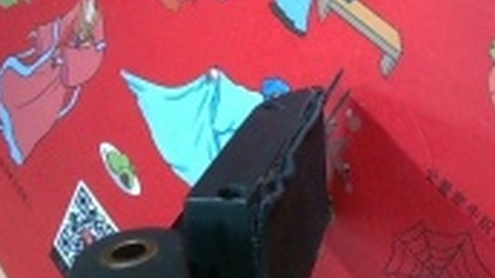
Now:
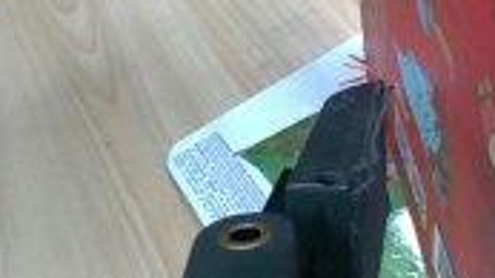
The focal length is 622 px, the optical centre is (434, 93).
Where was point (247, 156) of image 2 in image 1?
out of view
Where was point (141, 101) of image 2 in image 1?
out of view
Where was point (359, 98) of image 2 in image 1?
on the gripper
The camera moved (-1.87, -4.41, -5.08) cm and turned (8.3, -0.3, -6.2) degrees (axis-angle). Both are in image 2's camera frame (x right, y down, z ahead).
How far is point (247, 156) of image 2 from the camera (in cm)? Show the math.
Match in image 1: out of view, so can't triangulate
Depth ~ 26.8 cm
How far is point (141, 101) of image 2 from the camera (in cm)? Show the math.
Match in image 1: out of view, so can't triangulate
Depth ~ 30.2 cm
